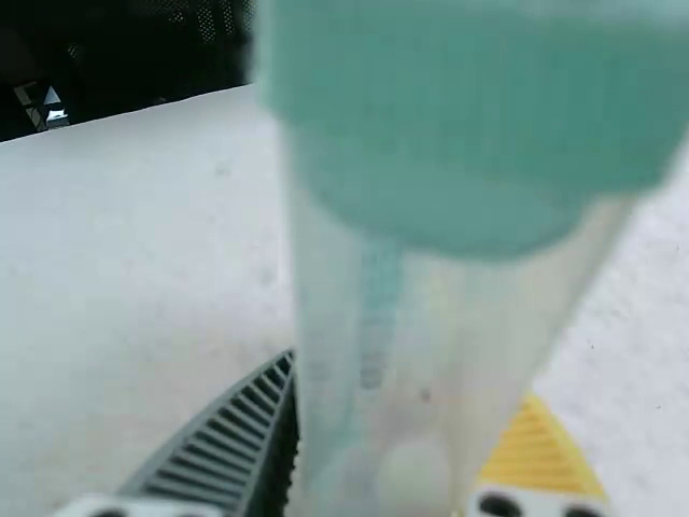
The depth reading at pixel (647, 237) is 311 millimetres.
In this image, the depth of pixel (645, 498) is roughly 207 millimetres.
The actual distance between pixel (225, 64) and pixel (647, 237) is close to 457 millimetres.
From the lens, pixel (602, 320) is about 270 millimetres away.
